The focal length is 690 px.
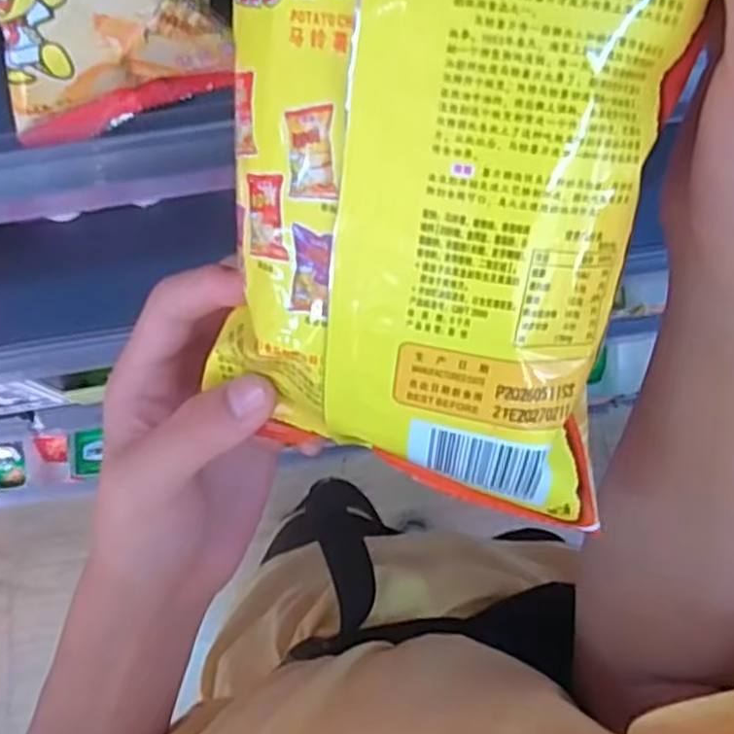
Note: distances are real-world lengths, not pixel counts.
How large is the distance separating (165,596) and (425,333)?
0.524 feet

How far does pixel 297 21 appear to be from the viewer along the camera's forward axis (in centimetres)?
16.1

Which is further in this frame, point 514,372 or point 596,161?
point 514,372

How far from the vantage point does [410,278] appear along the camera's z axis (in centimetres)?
17.0

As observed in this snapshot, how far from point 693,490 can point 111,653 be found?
0.736ft

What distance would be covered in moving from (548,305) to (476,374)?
1.00 inches

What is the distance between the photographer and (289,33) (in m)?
0.163

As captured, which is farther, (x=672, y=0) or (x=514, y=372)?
(x=514, y=372)

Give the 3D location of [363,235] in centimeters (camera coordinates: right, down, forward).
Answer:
(-0.1, -3.3, 16.8)

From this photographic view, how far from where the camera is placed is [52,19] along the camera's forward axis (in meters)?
0.315

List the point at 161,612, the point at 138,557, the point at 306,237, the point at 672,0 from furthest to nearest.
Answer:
the point at 161,612 > the point at 138,557 > the point at 306,237 > the point at 672,0

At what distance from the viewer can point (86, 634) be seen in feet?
0.921

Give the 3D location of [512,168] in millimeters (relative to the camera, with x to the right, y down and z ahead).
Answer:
(33, -46, 154)

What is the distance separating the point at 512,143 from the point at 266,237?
0.069 m

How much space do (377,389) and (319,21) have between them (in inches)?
3.69

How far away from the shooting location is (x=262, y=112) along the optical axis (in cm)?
17.4

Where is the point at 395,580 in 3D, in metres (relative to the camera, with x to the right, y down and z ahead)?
(0.016, 0.119, 0.404)

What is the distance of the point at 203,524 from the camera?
26.6cm

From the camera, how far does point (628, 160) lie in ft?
0.513

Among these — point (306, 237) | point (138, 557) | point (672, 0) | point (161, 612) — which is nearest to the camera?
point (672, 0)

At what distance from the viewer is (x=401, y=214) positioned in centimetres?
16.4

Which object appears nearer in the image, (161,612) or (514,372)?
(514,372)
